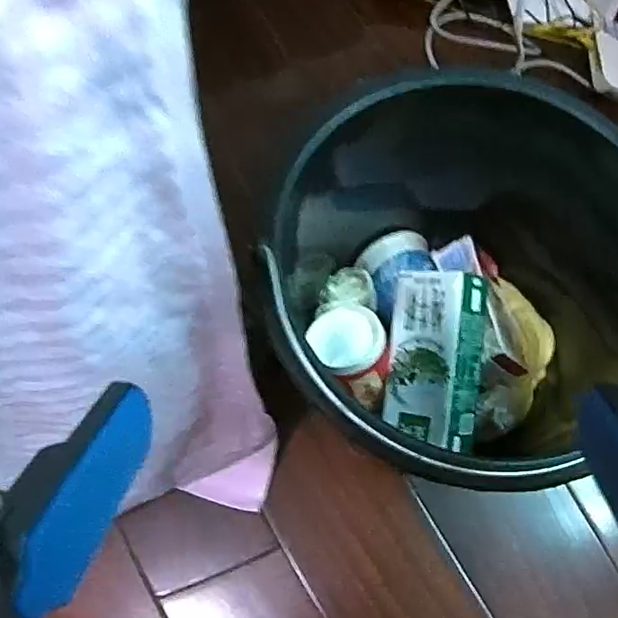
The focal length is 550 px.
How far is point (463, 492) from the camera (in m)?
0.431
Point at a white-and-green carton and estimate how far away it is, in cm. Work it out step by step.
Location: (436, 328)
Opposite edges: (391, 355), (483, 364)
Size in pixels = sqrt((483 - 391)^2 + (364 - 355)^2) = 92 px
True size: about 6.3 cm
Distance from the camera = focal length * true size / size in pixels = 550 * 6.3 / 92 = 37.7 cm
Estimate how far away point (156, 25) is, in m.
0.099
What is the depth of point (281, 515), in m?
0.411
